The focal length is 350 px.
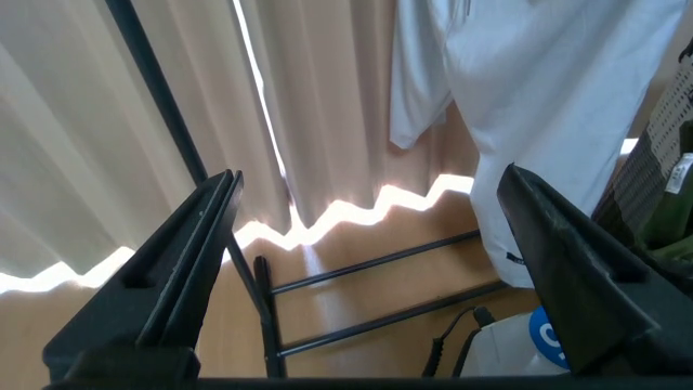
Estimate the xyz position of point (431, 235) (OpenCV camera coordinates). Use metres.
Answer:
(0.258, 0.119, 1.006)

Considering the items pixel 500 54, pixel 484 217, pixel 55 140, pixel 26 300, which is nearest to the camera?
pixel 500 54

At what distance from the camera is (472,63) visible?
47.4 cm

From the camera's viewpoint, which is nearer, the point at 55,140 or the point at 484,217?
the point at 484,217

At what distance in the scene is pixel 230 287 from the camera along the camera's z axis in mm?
939

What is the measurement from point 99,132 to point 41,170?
185 mm

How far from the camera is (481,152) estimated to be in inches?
21.91

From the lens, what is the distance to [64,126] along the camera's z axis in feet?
2.36

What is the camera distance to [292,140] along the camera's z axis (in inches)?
33.44

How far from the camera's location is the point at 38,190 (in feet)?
2.69

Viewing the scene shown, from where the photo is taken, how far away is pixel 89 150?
0.77 metres

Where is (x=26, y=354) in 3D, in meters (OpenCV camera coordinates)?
(-0.782, 0.401, 0.870)

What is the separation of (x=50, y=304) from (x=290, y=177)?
0.76 m

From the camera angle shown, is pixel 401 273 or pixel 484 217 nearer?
pixel 484 217

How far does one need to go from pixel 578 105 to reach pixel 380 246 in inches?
26.88

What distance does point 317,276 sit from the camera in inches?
37.05

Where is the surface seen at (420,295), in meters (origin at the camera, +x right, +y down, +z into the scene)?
(0.199, 0.254, 0.882)

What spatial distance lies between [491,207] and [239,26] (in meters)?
0.55

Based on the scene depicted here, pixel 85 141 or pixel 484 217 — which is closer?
pixel 484 217

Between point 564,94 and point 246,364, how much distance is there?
2.588 feet

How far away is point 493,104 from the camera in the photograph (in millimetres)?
487

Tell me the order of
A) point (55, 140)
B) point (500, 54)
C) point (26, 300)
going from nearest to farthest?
1. point (500, 54)
2. point (55, 140)
3. point (26, 300)

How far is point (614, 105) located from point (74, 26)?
827mm
